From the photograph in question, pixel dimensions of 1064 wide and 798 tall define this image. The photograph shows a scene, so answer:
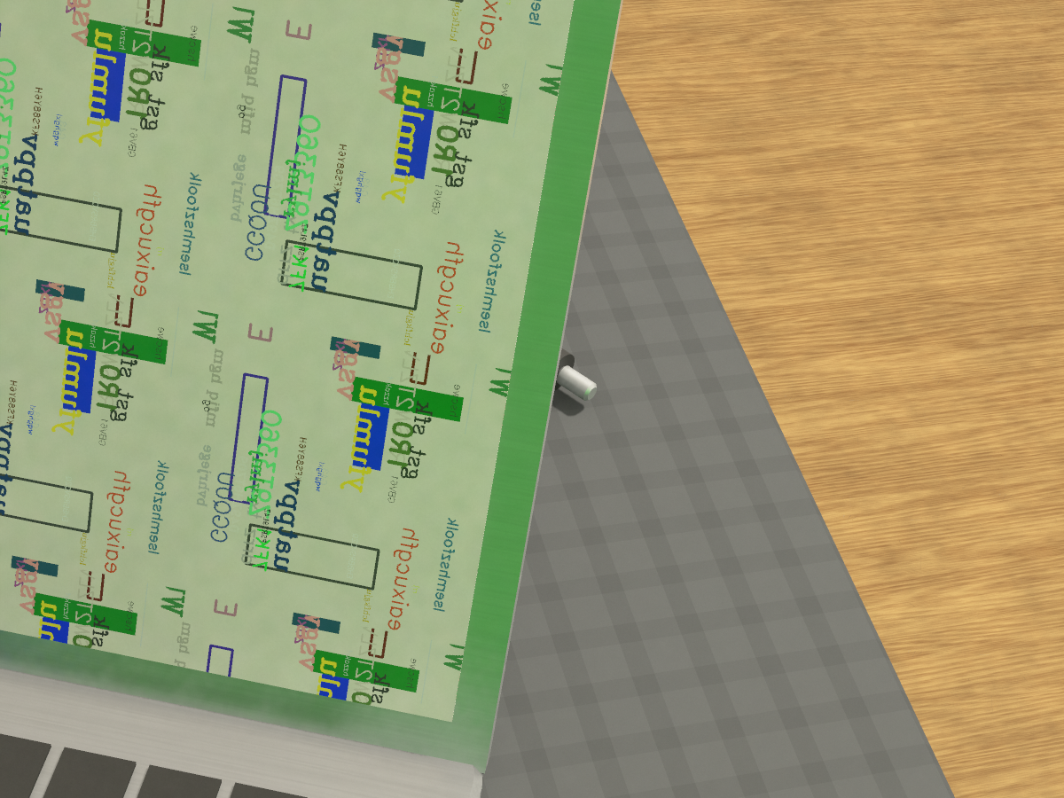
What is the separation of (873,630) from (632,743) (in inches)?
2.85

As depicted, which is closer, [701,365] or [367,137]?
[367,137]

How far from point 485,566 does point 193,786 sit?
7.8 centimetres

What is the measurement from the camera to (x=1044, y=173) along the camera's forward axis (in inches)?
84.48

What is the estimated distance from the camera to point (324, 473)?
0.422m

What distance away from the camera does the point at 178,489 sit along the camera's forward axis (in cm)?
42.7

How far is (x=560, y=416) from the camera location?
0.535 meters

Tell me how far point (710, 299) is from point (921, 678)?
1129 mm

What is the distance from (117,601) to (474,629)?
79 millimetres

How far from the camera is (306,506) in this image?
425mm

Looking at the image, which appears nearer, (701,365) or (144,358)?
(144,358)

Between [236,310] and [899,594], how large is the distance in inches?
53.36

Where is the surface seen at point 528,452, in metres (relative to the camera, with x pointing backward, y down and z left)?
(-0.416, 0.011, 0.001)

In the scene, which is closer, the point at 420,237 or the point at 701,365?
the point at 420,237

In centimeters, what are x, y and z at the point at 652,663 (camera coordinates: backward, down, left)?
(-47.9, 6.3, -2.9)

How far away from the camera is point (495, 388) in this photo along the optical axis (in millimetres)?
412

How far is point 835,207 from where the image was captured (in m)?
2.071

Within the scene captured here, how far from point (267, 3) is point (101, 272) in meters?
0.067

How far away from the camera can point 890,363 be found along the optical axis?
190.9 cm

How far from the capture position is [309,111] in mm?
399

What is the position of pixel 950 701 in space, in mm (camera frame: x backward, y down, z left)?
(-1627, 247, -341)
